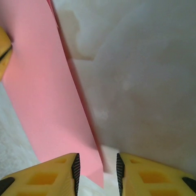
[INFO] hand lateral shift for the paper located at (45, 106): 0.041 m left
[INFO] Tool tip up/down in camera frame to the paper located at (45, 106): up
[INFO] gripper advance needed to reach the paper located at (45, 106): 0.040 m
